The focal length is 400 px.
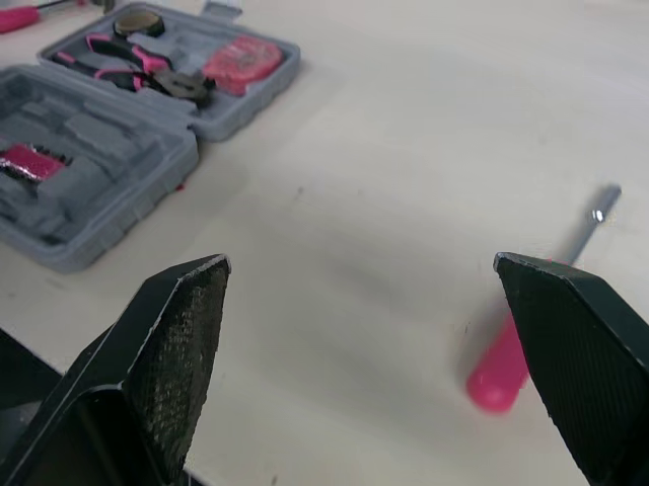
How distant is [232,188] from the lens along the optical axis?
0.250m

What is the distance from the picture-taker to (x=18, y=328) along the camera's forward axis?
0.661 feet

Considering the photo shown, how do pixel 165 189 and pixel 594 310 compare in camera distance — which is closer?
pixel 594 310

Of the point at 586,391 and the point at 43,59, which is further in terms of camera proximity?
the point at 43,59

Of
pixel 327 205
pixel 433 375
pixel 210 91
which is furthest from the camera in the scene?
pixel 210 91

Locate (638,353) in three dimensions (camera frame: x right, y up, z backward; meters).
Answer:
(0.047, -0.017, -0.057)

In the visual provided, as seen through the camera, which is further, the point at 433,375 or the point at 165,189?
the point at 165,189

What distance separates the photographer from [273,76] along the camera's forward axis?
11.58 inches

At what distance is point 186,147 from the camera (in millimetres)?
250

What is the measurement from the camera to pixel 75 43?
33.7 cm

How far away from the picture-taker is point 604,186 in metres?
0.240

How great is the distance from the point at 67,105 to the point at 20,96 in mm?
47

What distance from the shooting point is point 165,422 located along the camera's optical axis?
63 mm

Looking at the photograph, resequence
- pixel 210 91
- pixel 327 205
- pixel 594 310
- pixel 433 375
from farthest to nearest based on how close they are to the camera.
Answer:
pixel 210 91 → pixel 327 205 → pixel 433 375 → pixel 594 310

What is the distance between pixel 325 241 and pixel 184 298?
157 mm

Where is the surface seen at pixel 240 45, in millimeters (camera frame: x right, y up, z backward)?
(-67, 160, -317)

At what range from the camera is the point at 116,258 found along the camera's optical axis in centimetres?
22.3

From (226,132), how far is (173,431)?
23.9cm

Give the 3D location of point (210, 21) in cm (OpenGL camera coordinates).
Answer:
(-10.0, 19.5, -34.5)

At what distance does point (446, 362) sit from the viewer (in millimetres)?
183

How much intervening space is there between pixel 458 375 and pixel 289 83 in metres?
0.246

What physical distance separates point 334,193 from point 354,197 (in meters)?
0.013
